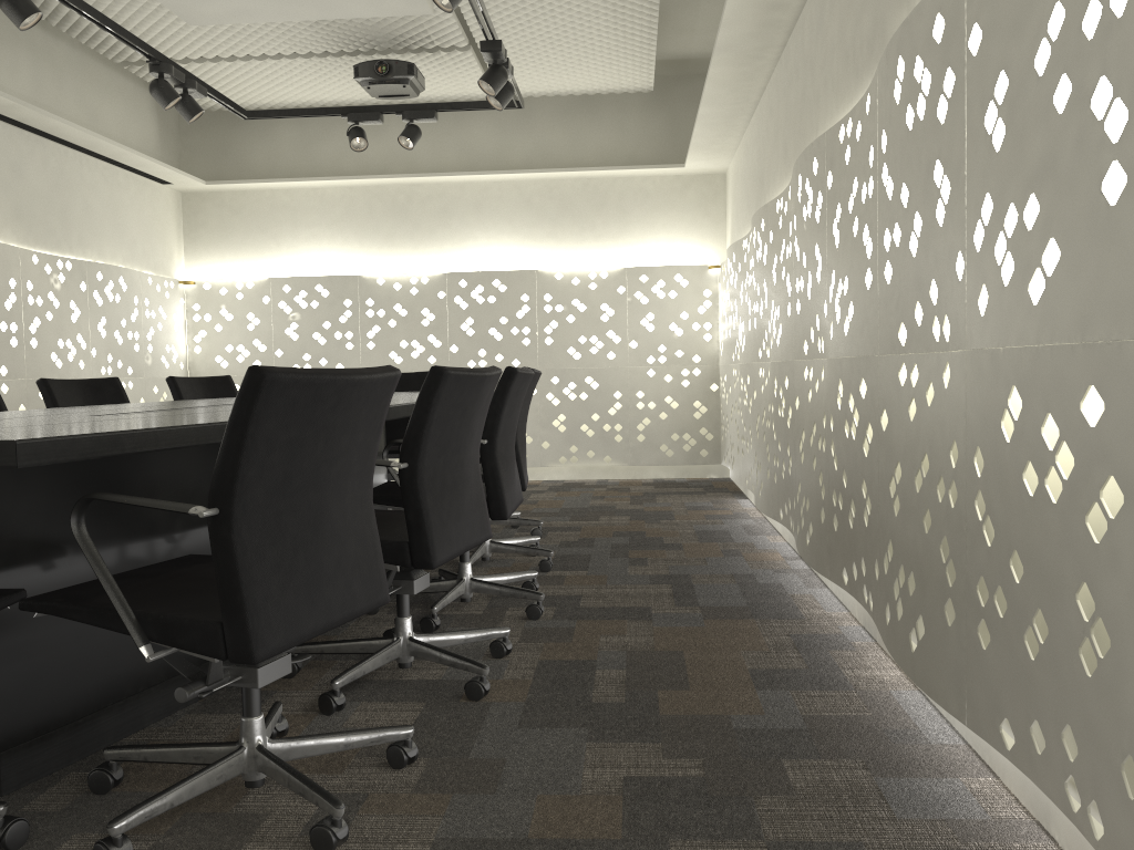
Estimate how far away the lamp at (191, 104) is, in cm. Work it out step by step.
Edges: (182, 86), (203, 114)
True size ≈ 15.6 cm
Size in the image = √((203 - 182)² + (114 - 86)²) = 35 px
Focal length ≈ 980 px
Depth = focal length · true size / size in the image = 980 · 15.6 / 35 = 436.8 cm
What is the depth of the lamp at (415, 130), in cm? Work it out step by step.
Edges: (433, 109), (400, 146)
True size ≈ 24.9 cm
Size in the image = √((433 - 400)² + (146 - 109)²) = 50 px
Depth = focal length · true size / size in the image = 980 · 24.9 / 50 = 488.0 cm
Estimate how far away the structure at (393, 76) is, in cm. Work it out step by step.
Edges: (353, 78), (424, 78)
True size ≈ 38.2 cm
Size in the image = 424 - 353 = 71 px
Depth = focal length · true size / size in the image = 980 · 38.2 / 71 = 527.3 cm
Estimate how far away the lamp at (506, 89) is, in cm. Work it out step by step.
Edges: (497, 63), (502, 110)
True size ≈ 20.3 cm
Size in the image = √((502 - 497)² + (110 - 63)²) = 47 px
Depth = focal length · true size / size in the image = 980 · 20.3 / 47 = 423.3 cm
